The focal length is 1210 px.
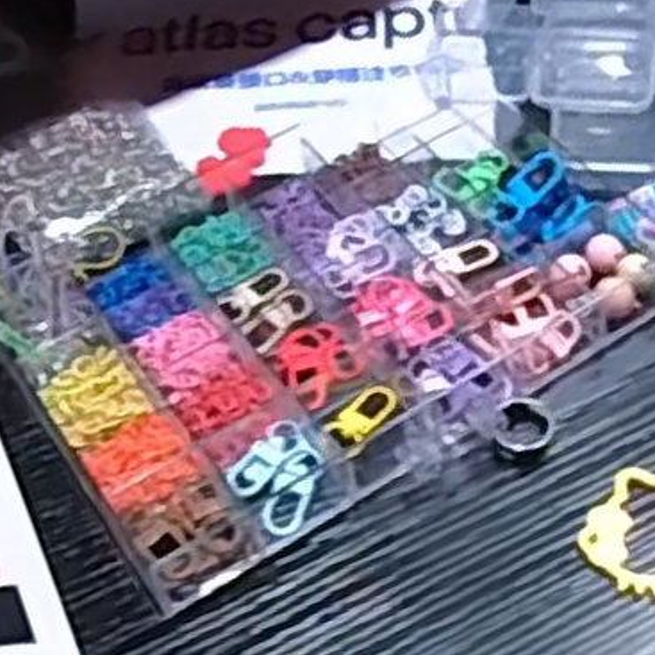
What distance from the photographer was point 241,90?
51.1cm

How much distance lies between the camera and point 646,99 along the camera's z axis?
45.7cm

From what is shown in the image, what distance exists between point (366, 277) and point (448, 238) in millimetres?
37

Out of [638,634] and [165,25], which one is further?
[165,25]

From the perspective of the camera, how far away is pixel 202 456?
1.269 ft

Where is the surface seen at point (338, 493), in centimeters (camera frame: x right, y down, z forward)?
(0.3, 5.2, 37.7)

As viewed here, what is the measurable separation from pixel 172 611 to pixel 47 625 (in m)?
0.04

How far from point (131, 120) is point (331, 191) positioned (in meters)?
0.09

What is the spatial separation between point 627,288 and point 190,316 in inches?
6.00

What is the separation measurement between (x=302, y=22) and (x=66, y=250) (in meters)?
0.16

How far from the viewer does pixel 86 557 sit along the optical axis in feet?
1.24

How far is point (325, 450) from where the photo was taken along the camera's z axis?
38.7cm

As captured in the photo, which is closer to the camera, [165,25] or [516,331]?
[516,331]

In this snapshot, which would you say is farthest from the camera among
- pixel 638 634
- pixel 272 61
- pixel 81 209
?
pixel 272 61

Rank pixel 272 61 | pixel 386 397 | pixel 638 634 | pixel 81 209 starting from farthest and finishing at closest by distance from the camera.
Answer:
pixel 272 61 > pixel 81 209 > pixel 386 397 > pixel 638 634

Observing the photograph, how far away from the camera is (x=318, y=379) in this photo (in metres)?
0.41

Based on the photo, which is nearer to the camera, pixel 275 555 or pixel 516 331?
pixel 275 555

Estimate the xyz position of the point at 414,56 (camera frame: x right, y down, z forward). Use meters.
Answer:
(0.037, -0.114, 0.514)

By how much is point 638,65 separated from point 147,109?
197 millimetres

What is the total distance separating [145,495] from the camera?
376 millimetres

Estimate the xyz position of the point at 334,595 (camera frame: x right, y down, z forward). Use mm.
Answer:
(2, 81, 361)

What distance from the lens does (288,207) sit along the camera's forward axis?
1.506 feet

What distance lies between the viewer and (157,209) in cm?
45.9
